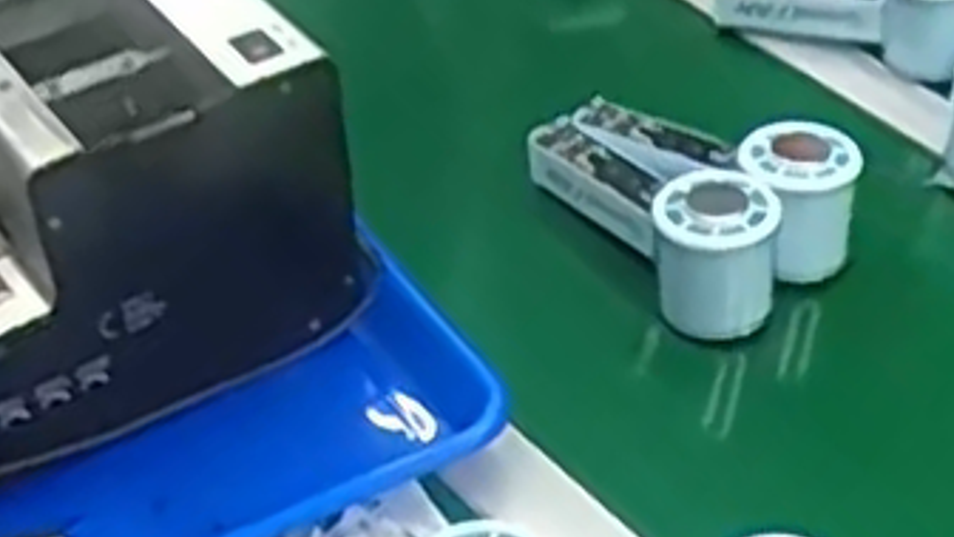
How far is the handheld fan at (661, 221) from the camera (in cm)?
77.3
